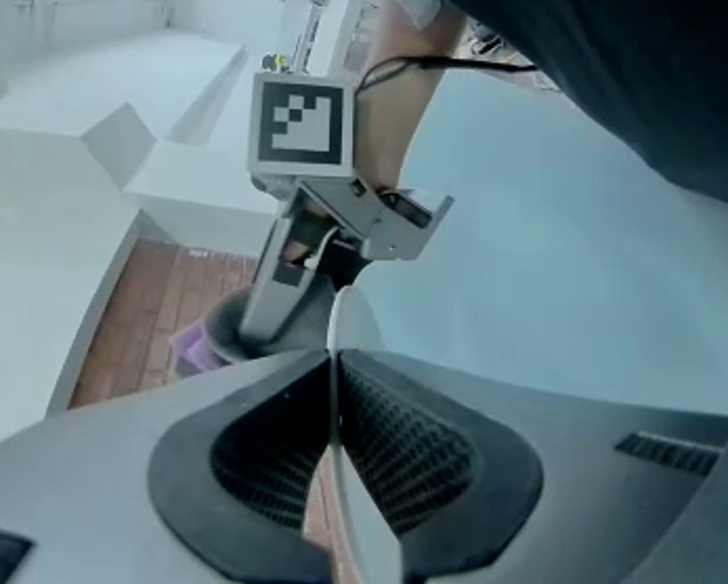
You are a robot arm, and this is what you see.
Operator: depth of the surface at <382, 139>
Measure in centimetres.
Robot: 19.5 centimetres
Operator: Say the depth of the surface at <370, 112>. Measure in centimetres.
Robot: 18.4 centimetres
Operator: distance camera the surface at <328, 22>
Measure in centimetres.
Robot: 146.2 centimetres
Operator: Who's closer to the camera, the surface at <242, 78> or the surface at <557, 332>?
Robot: the surface at <557, 332>
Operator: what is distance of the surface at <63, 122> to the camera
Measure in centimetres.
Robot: 64.1 centimetres
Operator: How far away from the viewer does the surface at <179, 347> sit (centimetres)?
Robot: 24.1 centimetres
